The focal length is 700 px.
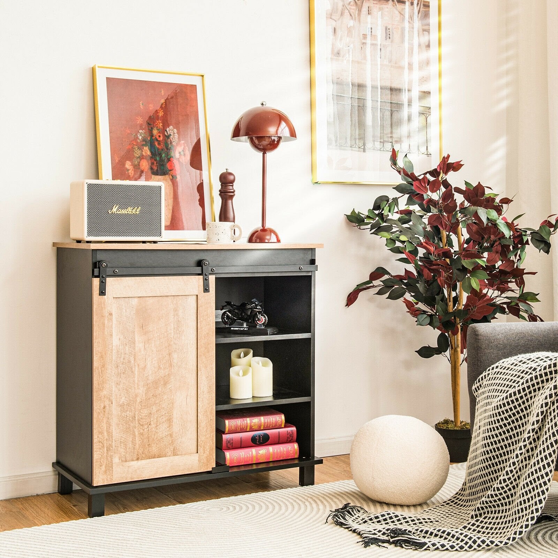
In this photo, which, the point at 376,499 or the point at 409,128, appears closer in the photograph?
the point at 376,499

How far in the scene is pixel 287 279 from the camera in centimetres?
275

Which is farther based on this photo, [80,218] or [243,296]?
[243,296]

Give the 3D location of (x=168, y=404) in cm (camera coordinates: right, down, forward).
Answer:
(-37, 42, 234)

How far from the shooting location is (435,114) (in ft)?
10.8

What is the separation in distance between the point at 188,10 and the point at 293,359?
1427mm

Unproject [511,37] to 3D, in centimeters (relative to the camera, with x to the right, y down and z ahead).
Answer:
(114, -119, 345)

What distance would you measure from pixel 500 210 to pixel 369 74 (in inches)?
33.0

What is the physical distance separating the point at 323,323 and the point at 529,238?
936 millimetres

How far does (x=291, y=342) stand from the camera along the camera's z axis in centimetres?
275

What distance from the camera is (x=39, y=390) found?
254cm

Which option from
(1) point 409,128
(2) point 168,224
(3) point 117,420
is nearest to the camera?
(3) point 117,420

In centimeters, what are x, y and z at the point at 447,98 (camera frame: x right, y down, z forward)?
(80, -86, 332)

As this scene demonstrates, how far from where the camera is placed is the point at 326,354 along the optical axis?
3061 mm

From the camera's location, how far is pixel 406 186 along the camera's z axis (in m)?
2.95

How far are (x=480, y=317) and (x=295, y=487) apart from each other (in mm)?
988

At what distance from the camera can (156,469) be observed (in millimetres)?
2318

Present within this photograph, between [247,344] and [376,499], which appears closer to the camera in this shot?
[376,499]

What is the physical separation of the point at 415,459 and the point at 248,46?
1.74m

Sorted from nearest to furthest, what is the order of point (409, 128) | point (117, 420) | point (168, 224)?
point (117, 420) < point (168, 224) < point (409, 128)

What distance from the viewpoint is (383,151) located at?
3.15m

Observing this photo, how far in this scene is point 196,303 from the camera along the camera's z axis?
2.39 meters

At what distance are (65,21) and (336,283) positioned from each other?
58.9 inches
